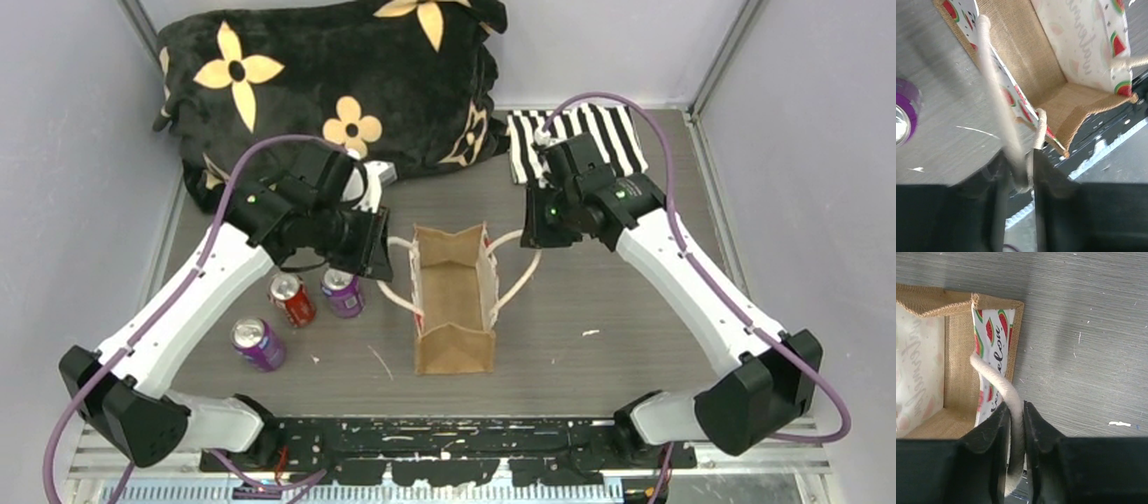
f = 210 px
**How far left or right of the fingertips is the bag seen at (1065, 78)? (Unit: mm) Use signs: + is left.**
-79

**Tell me the along-axis distance from the gripper's tips to the bag seen at (1065, 78). (Unit: mm)**
228

